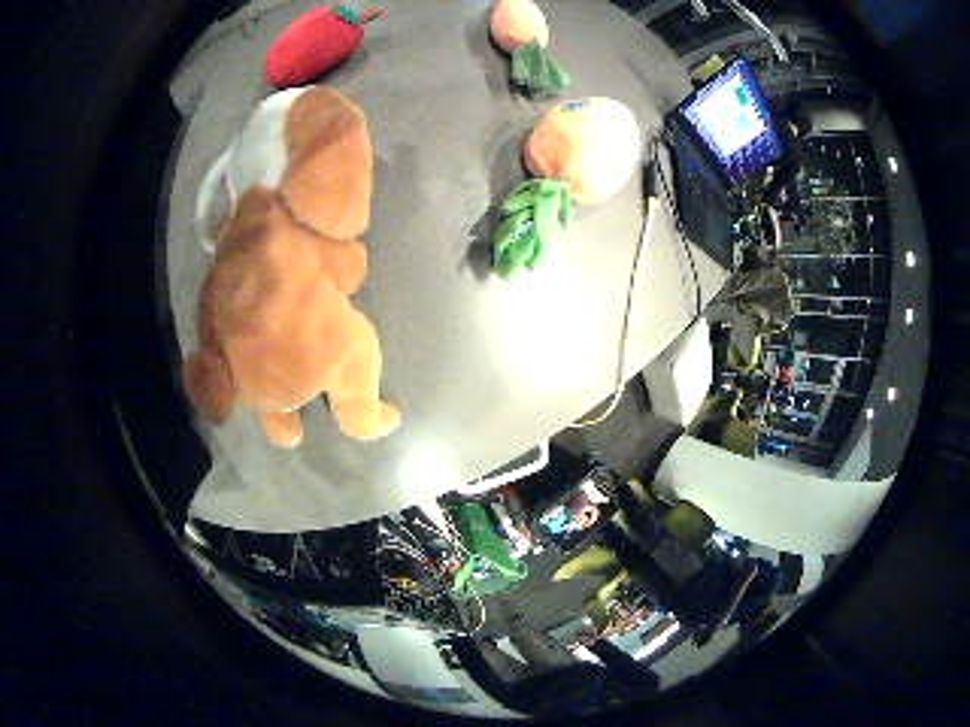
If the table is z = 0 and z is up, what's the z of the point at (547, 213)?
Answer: 0.050 m
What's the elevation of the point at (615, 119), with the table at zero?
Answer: 0.081 m
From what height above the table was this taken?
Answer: 0.166 m
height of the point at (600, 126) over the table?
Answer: 0.077 m
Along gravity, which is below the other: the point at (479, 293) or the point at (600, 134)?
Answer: the point at (479, 293)
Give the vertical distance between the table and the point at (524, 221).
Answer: 0.042 m
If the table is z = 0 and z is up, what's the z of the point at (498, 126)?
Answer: 0.000 m
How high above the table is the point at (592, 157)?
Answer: 0.070 m
